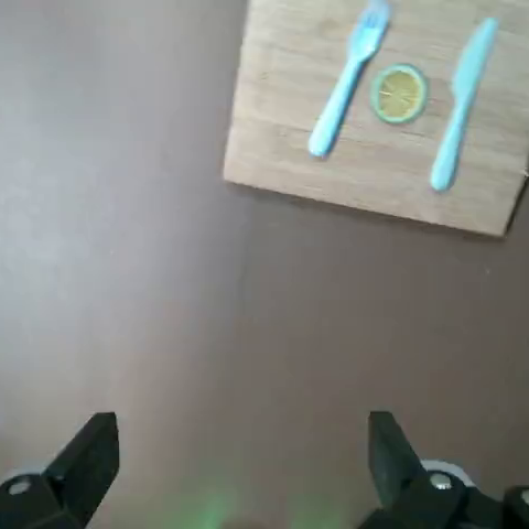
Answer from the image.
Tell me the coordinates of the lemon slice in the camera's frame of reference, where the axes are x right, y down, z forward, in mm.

(137, -189, 451)

